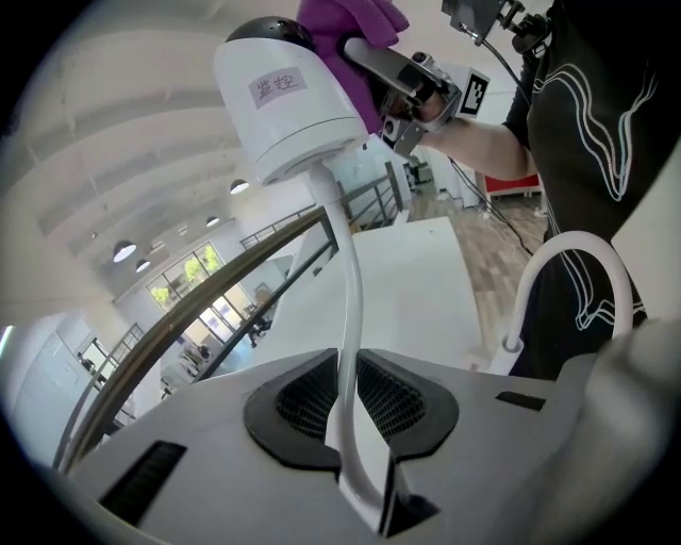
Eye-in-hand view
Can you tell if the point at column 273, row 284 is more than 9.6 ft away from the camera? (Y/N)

Y

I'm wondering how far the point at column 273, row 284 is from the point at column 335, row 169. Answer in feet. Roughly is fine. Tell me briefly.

About 16 ft.

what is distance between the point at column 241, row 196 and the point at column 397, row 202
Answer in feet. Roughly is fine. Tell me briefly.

About 20 ft.

